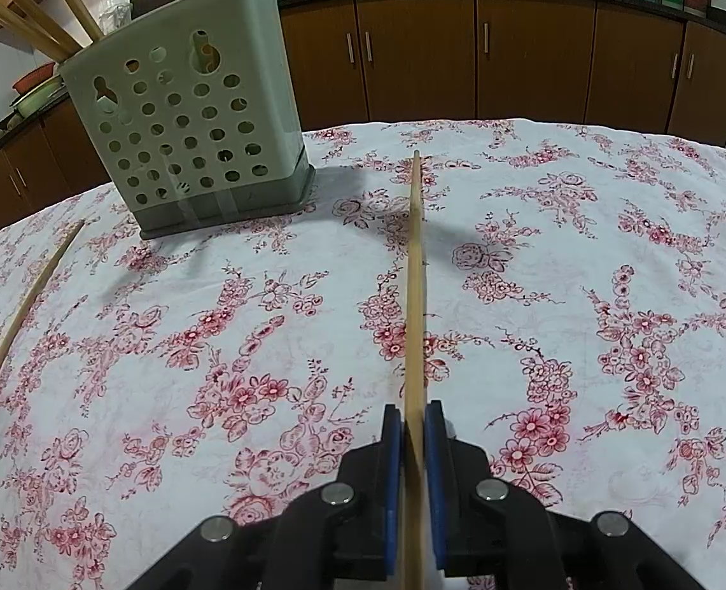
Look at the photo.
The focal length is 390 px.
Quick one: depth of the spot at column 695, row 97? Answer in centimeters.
Its depth is about 96.2 cm.

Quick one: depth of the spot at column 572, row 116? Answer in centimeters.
Its depth is about 118.4 cm.

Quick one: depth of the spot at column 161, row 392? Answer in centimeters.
Its depth is about 15.5 cm.

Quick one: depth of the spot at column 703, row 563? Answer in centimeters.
Its depth is about 6.6 cm.

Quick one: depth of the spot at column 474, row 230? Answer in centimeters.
Its depth is about 20.0 cm.

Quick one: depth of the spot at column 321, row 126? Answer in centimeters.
Its depth is about 133.9 cm.

